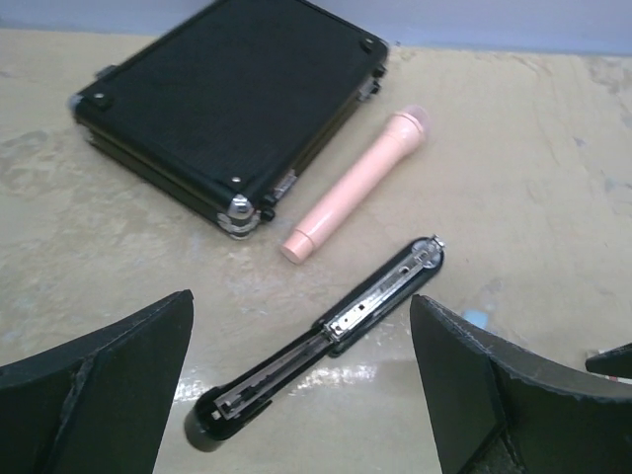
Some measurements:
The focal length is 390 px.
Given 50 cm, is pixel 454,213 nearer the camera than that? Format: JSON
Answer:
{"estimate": true}
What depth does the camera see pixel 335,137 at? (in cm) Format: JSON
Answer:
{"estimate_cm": 45.4}
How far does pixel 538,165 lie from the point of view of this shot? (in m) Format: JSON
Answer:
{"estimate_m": 0.482}
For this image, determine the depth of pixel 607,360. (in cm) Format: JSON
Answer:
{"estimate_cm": 26.4}
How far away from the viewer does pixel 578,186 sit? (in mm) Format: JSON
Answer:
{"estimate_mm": 475}
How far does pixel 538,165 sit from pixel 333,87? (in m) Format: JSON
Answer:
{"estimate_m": 0.281}
